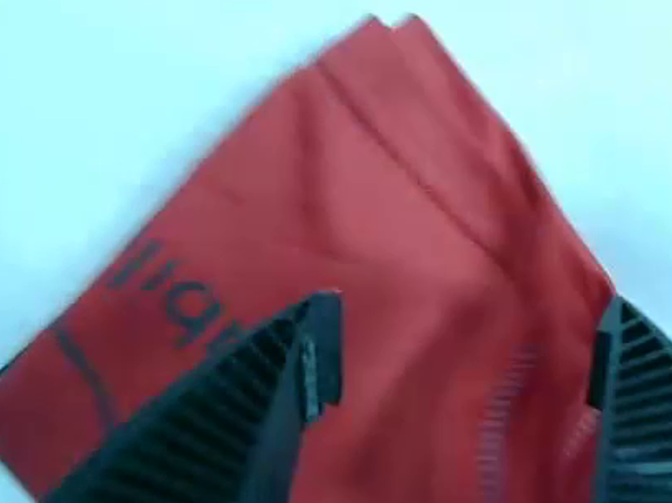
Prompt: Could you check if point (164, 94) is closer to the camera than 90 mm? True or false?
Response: false

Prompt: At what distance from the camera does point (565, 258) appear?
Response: 19.9 cm

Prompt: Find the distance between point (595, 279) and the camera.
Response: 19.8 cm

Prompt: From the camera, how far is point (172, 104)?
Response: 20.5 cm

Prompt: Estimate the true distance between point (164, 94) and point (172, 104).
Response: 0.3 cm

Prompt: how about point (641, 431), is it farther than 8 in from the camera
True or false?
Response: false

